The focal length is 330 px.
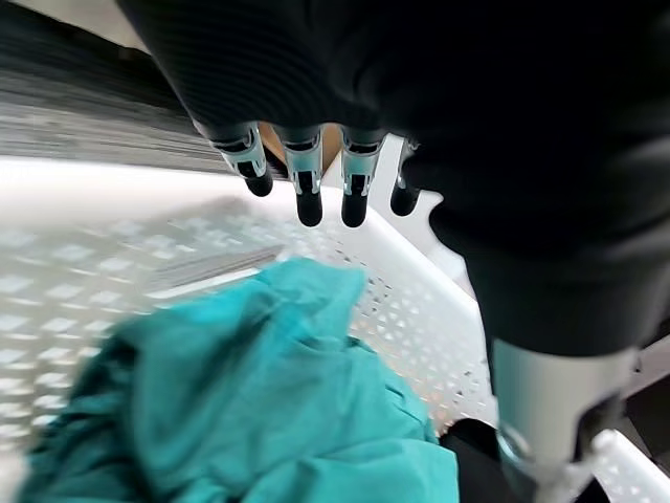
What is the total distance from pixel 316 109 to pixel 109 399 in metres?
0.15

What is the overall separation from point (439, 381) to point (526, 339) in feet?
0.78

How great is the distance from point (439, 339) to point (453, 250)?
238mm

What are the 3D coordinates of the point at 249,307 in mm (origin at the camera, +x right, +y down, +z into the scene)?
(-52, 20, 180)

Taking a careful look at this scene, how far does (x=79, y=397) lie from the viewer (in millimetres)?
147

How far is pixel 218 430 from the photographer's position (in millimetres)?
174

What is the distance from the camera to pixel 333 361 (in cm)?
21.3

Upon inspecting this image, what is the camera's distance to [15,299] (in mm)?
140

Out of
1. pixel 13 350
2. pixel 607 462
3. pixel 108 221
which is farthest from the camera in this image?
pixel 607 462

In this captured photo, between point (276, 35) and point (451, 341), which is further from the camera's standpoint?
point (451, 341)

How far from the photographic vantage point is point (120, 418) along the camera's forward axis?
0.15 m

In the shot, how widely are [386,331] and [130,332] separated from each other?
19.8 cm

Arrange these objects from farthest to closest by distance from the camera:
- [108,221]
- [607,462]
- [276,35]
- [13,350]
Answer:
[607,462]
[108,221]
[13,350]
[276,35]

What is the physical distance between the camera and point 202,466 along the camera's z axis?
6.17 inches

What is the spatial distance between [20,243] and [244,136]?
12.3 centimetres

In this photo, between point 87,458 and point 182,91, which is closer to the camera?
point 182,91

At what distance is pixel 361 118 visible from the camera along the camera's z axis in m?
0.08

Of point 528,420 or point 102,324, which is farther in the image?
point 102,324

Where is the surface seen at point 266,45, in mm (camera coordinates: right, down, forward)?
(-15, -45, 65)

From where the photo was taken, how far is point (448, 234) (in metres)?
0.06

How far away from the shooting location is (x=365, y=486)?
6.61 inches

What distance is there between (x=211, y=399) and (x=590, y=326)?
178 millimetres

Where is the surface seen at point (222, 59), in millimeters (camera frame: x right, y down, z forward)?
(-25, -44, 68)
